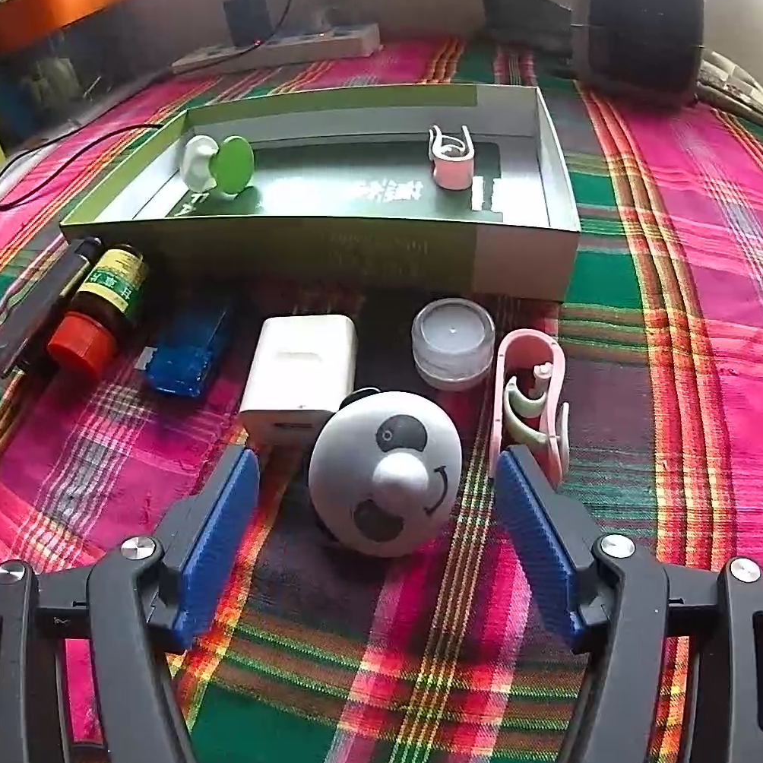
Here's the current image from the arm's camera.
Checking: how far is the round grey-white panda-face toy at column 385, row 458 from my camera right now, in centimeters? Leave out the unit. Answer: 11.5
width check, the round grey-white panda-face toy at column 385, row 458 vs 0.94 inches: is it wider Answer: Yes.
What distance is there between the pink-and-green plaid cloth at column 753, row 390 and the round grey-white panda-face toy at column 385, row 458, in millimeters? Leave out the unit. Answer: 144
